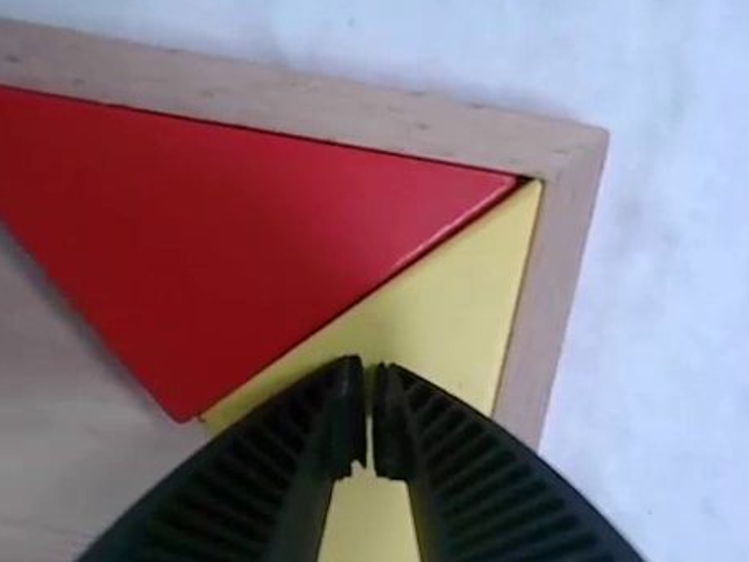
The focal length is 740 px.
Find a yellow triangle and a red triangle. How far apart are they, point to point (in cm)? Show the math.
Yellow triangle: at (436, 319), depth ≈ 12.9 cm
Red triangle: at (206, 244), depth ≈ 12.1 cm
Offset across the image ≈ 4.0 cm
Depth offset = 12.9 - 12.1 = 0.8 cm
Total distance = sqrt(offset across the image^2 + depth offset^2) = sqrt(4.0^2 + 0.8^2) = 4.1 cm
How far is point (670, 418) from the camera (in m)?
0.141
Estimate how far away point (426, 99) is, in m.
0.121
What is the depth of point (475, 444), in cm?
10.4
